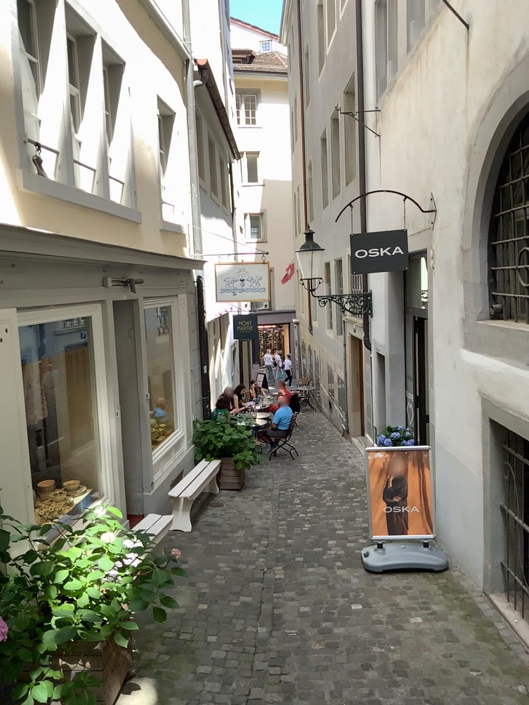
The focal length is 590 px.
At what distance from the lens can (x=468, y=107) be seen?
4316 mm

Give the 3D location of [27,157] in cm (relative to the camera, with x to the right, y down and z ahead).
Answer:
(-170, -139, 421)

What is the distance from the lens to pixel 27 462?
13.4 feet

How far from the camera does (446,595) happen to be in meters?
4.89

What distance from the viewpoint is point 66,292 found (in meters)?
4.73

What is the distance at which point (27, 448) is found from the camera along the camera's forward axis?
4.13m

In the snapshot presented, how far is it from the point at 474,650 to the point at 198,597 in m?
2.20

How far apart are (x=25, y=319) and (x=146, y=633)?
247cm

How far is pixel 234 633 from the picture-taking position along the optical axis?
14.5ft

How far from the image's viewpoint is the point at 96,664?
3451 millimetres

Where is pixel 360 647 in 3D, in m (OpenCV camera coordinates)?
(0.68, 2.11, 4.17)

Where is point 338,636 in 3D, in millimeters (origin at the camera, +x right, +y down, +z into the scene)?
(540, 2106, 4328)

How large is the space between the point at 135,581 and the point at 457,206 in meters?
3.69

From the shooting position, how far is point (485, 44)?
13.3ft

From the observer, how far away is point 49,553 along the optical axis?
3.42 meters
